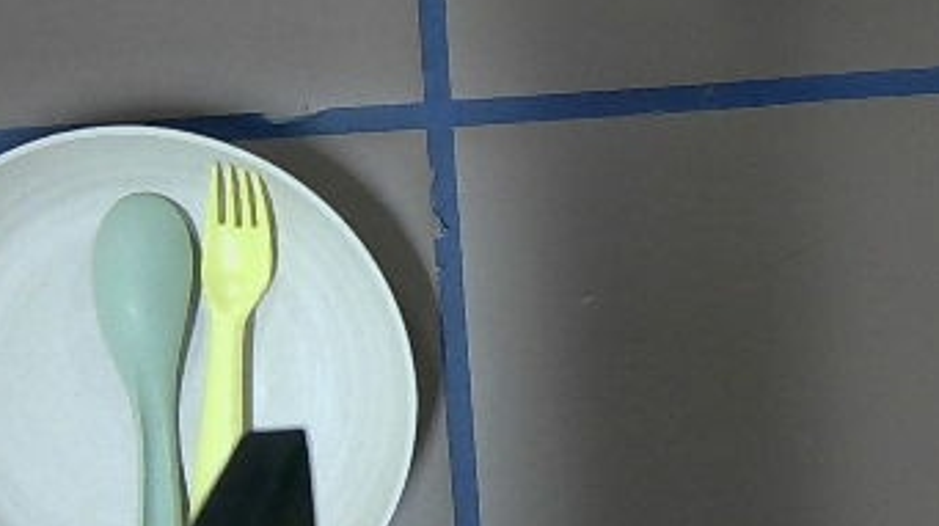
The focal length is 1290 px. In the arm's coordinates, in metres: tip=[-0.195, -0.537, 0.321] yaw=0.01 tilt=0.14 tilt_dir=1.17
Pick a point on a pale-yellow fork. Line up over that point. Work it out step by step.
Pale-yellow fork: pixel (221, 345)
Spot straight below the gripper: (608, 183)
Error right in the image: about -0.145 m
Error up in the image: about -0.058 m
Image right, in the arm's axes = (cos(yaw), sin(yaw)) = (cos(0.01), sin(0.01)) = (1.000, 0.010)
Image up, in the arm's axes = (-sin(yaw), cos(yaw)) = (-0.010, 1.000)
Move = error right * image right + error up * image up = -0.145 * (1.000, 0.010) + (-0.058) * (-0.010, 1.000) = (-0.144, -0.059) m
New position = tip + move = (-0.195, -0.537) + (-0.144, -0.059) = (-0.339, -0.596) m
Length of the move = sqrt((-0.144)^2 + (-0.059)^2) = 0.156 m
Lined up already (within 0.02 m)? 0.156 >= 0.02, so no
